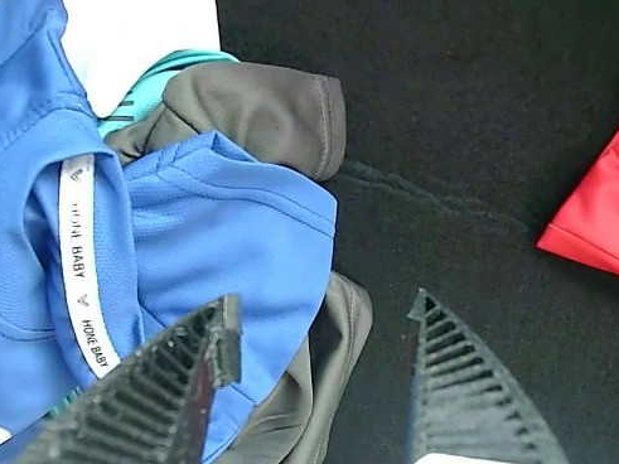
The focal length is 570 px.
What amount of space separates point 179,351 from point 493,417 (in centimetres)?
5.8

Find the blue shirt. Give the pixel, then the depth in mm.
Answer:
[86, 231], 215 mm

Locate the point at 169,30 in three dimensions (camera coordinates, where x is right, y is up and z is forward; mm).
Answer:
(-70, 100, 284)

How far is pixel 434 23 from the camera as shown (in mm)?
336

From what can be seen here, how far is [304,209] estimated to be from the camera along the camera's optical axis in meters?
0.281

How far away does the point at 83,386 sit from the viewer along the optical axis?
0.834 feet

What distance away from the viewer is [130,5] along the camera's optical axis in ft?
0.910

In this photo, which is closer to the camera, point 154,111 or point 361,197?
point 154,111

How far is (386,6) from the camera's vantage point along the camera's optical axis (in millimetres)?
336

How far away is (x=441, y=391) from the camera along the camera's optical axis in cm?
9.9

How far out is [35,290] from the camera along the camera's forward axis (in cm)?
23.1

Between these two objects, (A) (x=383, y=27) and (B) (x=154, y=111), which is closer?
(B) (x=154, y=111)

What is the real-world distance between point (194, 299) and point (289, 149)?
0.286ft

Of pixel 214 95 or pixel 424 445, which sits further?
pixel 214 95

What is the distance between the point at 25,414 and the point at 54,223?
11.0 cm

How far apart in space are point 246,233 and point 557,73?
204 millimetres

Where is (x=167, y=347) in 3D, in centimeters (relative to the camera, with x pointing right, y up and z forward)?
(-2.8, -2.3, 11.1)

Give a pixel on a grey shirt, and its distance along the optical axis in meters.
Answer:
(261,116), 0.270 meters

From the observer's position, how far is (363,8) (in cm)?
33.6
